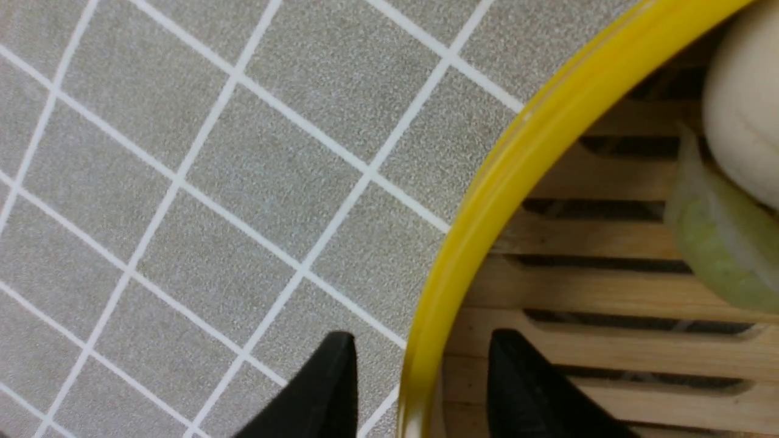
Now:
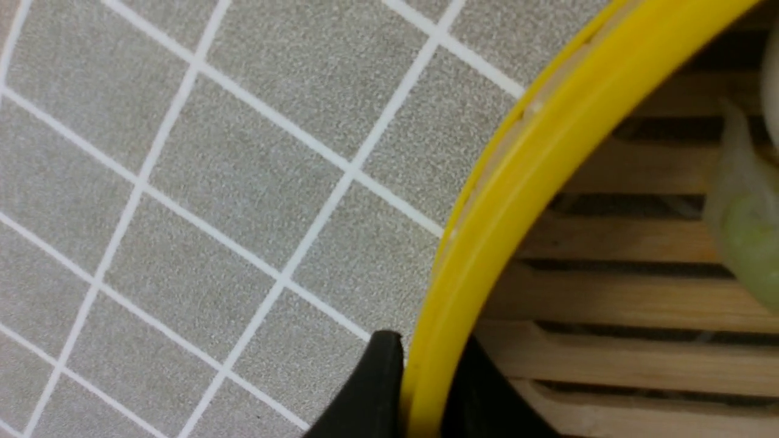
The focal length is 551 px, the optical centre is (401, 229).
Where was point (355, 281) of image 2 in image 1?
[368, 273]
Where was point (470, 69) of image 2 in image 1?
[476, 87]
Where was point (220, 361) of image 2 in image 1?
[240, 345]
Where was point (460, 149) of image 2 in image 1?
[466, 156]
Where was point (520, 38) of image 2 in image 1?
[520, 61]
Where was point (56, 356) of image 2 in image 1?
[85, 339]
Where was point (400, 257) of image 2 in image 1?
[409, 251]
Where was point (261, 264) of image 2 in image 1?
[283, 256]
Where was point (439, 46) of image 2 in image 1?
[450, 66]
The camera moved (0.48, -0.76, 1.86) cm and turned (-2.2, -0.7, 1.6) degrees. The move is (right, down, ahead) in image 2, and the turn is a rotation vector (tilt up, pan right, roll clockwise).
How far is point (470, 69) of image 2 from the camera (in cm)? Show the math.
In image 1: (476, 87)
Lens distortion: small
With the camera's turn undone = (476, 87) rotated by (2.2, 0.7, -1.6) degrees = (479, 62)
Parallax in x = 479 − 470 = 9 px, too small to triangulate
Depth ≈ 12.9 cm
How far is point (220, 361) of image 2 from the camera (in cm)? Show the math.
In image 1: (240, 345)
Lens distortion: small
With the camera's turn undone = (240, 345) rotated by (2.2, 0.7, -1.6) degrees = (251, 327)
Parallax in y = 327 − 361 = -34 px
Pixels from centre = 327 − 229 = 98 px
Depth = (focal length × move down − pixels from centre × move ahead) / parallax = (551 × (-0.76) − 98 × 1.86) / (-34) = (-418.76 − 182.28) / (-34) = -601.04 / (-34) = 17.7 cm
